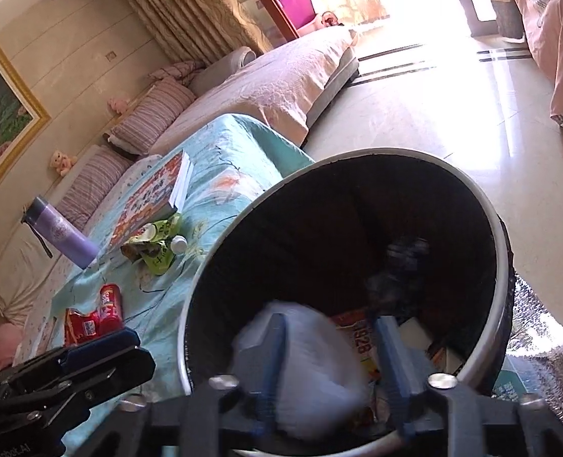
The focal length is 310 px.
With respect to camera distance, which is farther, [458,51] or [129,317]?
[458,51]

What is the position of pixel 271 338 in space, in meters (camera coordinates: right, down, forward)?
(-0.004, 0.038, 0.105)

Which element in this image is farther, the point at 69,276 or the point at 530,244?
the point at 69,276

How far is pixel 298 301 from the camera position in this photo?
273mm

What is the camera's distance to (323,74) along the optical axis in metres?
1.478

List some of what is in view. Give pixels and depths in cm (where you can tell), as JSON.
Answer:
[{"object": "blue plastic bag", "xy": [400, 264]}, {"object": "purple bottle", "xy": [62, 234], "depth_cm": 53.7}]

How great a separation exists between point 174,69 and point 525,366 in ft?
9.804

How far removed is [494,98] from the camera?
963mm

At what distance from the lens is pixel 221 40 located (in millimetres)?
2250

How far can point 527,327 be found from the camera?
291 millimetres

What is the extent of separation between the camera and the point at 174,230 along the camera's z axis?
350 mm

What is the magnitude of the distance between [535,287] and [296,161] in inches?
25.51

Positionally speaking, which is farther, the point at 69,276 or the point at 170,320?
the point at 69,276

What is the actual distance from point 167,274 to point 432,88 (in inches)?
56.76

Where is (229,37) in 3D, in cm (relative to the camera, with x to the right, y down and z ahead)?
(-47.4, -155.7, 219.8)

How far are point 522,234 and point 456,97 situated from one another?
812 millimetres

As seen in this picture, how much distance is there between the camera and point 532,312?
11.81 inches

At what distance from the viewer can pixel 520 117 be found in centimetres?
81.2
